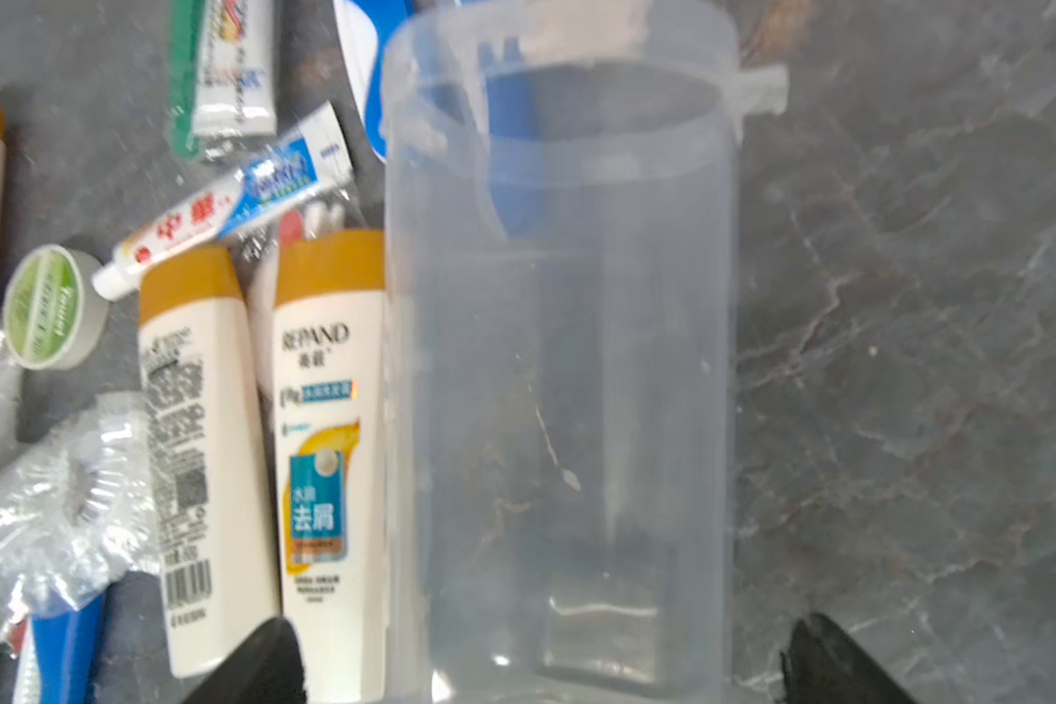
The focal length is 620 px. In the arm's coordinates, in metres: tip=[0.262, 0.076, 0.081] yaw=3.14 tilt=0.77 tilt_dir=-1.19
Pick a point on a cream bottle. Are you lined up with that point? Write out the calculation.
Cream bottle: pixel (329, 270)
Where the gripper would land if it went straight down: (642, 575)
Gap right in the image ≈ -0.087 m
Gap up in the image ≈ 0.078 m
Image right, in the arm's axes = (cos(yaw), sin(yaw)) = (cos(3.14), sin(3.14)) = (-1.000, 0.002)
Image up, in the arm's axes = (-sin(yaw), cos(yaw)) = (-0.002, -1.000)
Move = gap right × image right + gap up × image up = -0.087 × (-1.000, 0.002) + 0.078 × (-0.002, -1.000) = (0.087, -0.078) m
Goal = tip + move = (0.262, 0.076) + (0.087, -0.078) = (0.349, -0.002) m
Distance to move = √(0.087² + (-0.078)²) = 0.117 m
Lined up (within 0.02 m)? 0.117 ≥ 0.02, so no
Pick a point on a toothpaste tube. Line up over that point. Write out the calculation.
Toothpaste tube: pixel (299, 171)
Where the gripper would land if it went straight down: (642, 575)
Gap right in the image ≈ -0.116 m
Gap up in the image ≈ 0.118 m
Image right, in the arm's axes = (cos(yaw), sin(yaw)) = (cos(3.14), sin(3.14)) = (-1.000, 0.002)
Image up, in the arm's axes = (-sin(yaw), cos(yaw)) = (-0.002, -1.000)
Move = gap right × image right + gap up × image up = -0.116 × (-1.000, 0.002) + 0.118 × (-0.002, -1.000) = (0.116, -0.118) m
Goal = tip + move = (0.262, 0.076) + (0.116, -0.118) = (0.378, -0.042) m
Distance to move = √(0.116² + (-0.118)²) = 0.165 m
Already lined up (within 0.02 m)? 0.165 ≥ 0.02, so no
